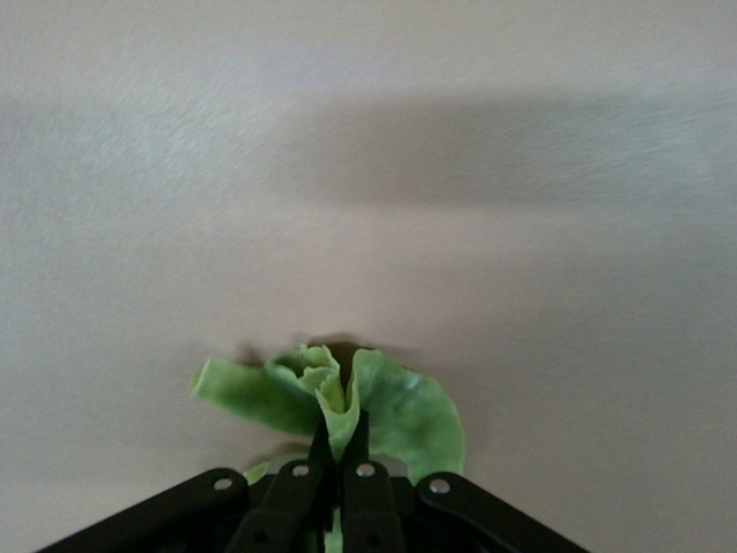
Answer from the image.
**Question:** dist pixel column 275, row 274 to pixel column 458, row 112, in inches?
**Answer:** approx 3.1 inches

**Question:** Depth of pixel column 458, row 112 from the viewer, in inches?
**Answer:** About 5.3 inches.

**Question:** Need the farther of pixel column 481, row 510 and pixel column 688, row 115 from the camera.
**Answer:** That's pixel column 688, row 115.

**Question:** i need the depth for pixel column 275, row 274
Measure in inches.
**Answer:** Roughly 5.9 inches.

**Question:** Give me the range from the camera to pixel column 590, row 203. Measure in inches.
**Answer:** 5.6 inches.

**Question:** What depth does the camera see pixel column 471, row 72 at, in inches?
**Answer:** Roughly 5.2 inches.

